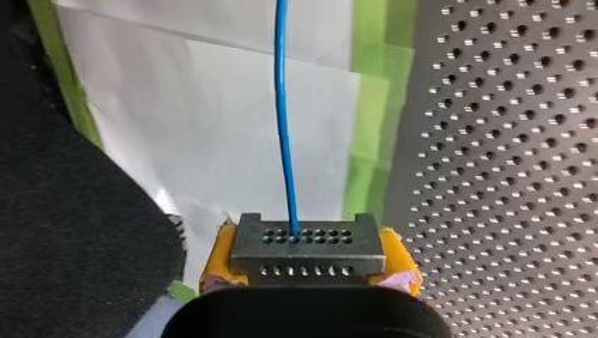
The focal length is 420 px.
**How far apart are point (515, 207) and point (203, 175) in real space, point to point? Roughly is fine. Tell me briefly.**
Straight-line distance, point (515, 207) to point (203, 175): 360 mm.

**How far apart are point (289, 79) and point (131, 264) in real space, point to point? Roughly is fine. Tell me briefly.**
Straight-line distance, point (289, 79) to point (131, 264): 367 mm.

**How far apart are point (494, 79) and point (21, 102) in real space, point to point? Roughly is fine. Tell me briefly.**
Straight-line distance, point (494, 79) to point (21, 102): 570 mm.

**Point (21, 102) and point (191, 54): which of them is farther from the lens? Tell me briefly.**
Between point (21, 102) and point (191, 54), the one lying at greater depth is point (21, 102).

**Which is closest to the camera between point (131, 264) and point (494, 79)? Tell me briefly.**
Between point (131, 264) and point (494, 79), the one that comes first in depth is point (494, 79).

